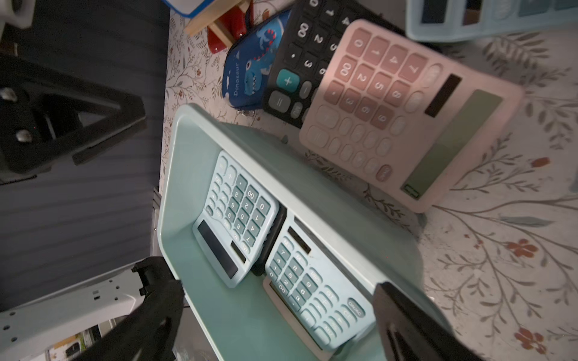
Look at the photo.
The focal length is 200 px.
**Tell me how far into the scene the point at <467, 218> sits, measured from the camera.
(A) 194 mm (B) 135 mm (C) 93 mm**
A

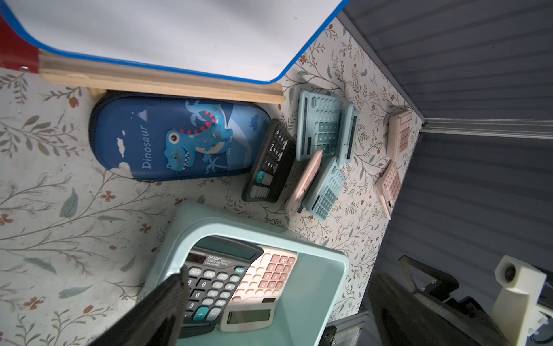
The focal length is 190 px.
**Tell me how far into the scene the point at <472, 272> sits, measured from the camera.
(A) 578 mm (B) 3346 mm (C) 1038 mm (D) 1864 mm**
A

